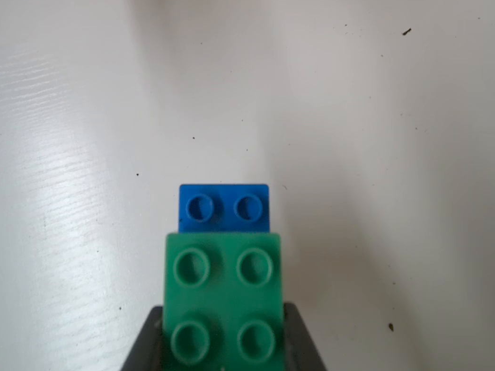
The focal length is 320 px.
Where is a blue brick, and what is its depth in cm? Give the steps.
Position in the image: (215, 206)
Opposite edges: (179, 208), (269, 208)
Span in the image = 269 − 179 = 90 px
Actual span ≈ 2.7 cm
Distance from the camera = focal length × actual span / span in the image = 320 × 2.7 / 90 = 9.6 cm
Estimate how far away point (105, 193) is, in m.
0.210
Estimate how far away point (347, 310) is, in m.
0.194
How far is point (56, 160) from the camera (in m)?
0.215
